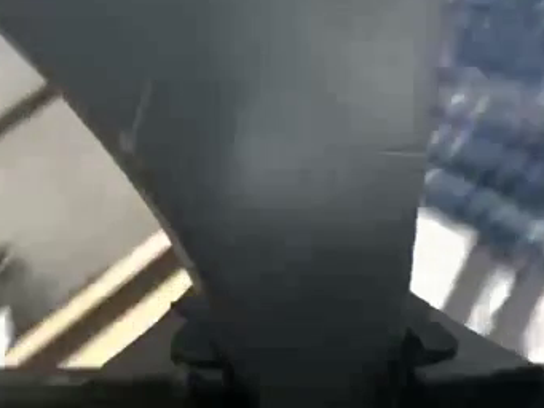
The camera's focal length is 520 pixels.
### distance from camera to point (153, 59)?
63 mm

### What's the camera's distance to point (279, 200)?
65 mm

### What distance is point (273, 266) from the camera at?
66 mm

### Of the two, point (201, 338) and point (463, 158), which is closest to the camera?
point (201, 338)

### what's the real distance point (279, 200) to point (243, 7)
24 mm

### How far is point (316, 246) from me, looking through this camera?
66 mm

